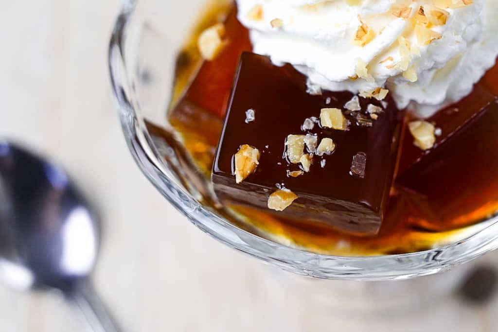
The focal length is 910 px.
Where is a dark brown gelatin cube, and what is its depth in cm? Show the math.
Position in the image: (319, 183)
Endpoints: (230, 103), (387, 202)
Span in pixels = √((387 - 230)² + (202 - 103)²) = 186 px
Actual span ≈ 3.1 cm
Depth = focal length · actual span / span in pixels = 910 · 3.1 / 186 = 15.2 cm
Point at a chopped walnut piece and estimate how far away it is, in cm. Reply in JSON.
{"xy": [246, 162], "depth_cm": 14.8}
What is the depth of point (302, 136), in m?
0.149
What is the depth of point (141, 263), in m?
0.192
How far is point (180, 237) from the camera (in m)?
0.192
